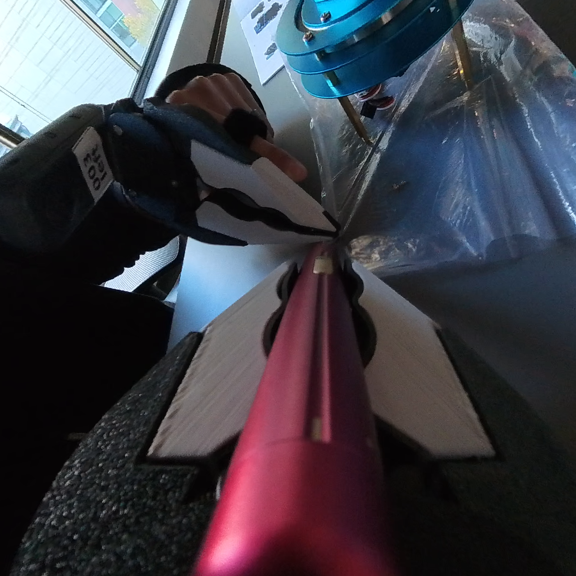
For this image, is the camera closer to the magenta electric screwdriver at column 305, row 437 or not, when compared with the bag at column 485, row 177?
Yes

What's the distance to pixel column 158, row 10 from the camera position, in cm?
Approx. 313.4 centimetres

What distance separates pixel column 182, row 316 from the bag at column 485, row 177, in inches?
Approx. 9.5 inches

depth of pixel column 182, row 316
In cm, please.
Approx. 29.0 centimetres

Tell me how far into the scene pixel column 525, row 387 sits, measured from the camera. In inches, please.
Approx. 4.7 inches

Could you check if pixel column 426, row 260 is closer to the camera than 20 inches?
Yes

